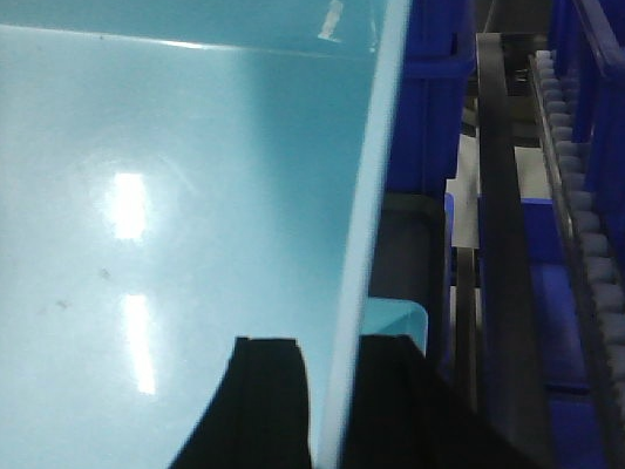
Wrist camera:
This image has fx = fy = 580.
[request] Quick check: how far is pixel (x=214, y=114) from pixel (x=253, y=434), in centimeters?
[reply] Best guess: 15.7 cm.
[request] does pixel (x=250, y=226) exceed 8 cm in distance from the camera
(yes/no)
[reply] yes
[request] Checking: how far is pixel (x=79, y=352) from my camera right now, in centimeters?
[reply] It's roughly 19.8 cm from the lens.
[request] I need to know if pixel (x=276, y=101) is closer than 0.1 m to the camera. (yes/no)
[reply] no
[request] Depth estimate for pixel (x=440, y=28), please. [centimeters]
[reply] 52.3 cm from the camera.
